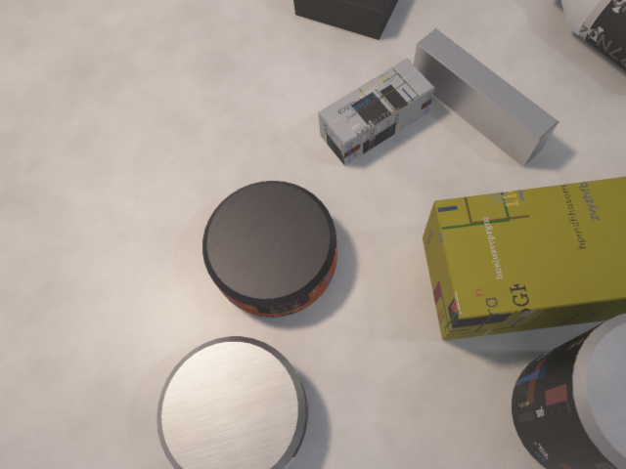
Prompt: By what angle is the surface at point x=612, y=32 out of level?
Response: 71 deg

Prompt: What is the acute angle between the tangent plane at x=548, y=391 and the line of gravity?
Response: 0 deg

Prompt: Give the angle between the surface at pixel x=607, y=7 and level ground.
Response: 46 deg

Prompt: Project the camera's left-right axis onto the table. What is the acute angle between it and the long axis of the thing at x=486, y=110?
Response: 48 deg

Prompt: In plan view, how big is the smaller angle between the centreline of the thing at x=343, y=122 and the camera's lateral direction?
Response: 34 deg

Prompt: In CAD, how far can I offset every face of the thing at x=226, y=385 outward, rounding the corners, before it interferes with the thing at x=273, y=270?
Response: 0.019 m

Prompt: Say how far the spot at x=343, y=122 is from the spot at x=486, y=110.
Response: 0.098 m

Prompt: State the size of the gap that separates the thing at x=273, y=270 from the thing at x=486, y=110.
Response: 0.128 m

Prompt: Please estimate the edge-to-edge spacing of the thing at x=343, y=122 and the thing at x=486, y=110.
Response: 0.009 m

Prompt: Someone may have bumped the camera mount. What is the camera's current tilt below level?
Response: 68 deg

